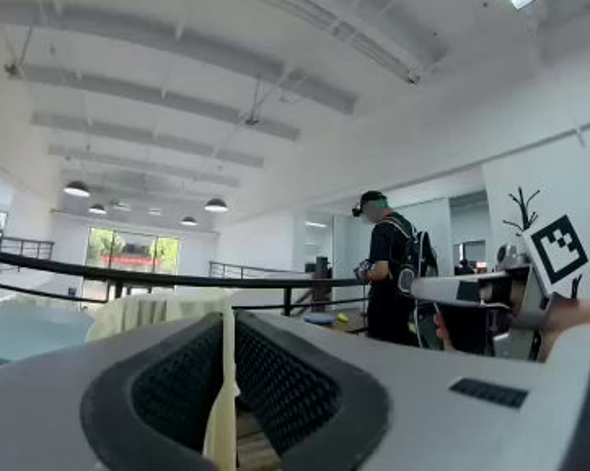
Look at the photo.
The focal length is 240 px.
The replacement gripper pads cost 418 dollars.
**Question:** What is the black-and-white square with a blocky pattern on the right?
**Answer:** A fiducial marker

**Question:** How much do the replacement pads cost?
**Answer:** The replacement pads cost 418 dollars.

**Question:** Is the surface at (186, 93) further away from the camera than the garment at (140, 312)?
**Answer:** Yes

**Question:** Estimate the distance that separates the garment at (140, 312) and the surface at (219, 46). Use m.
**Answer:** 3.25 m

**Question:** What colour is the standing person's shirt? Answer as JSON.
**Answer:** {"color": "black"}

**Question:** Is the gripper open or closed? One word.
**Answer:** Closed

